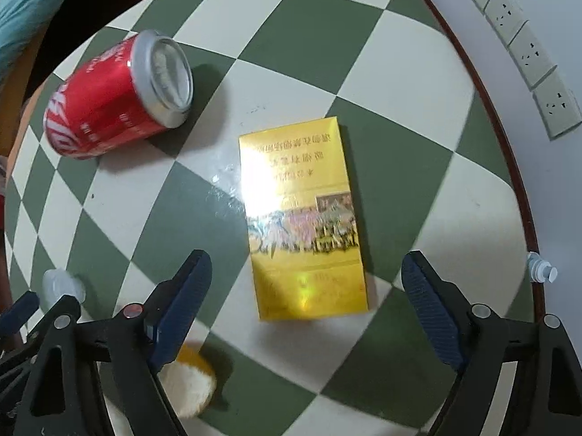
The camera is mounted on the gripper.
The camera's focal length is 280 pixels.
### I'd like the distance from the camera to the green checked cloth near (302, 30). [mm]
Its depth is about 171 millimetres.

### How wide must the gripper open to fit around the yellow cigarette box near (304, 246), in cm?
Something like 5.4 centimetres.

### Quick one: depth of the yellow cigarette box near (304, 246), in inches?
About 5.2 inches.

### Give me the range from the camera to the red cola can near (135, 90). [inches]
The red cola can near (135, 90) sits about 4.6 inches away.

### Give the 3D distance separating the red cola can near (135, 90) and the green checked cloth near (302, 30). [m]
Close to 0.116 metres.

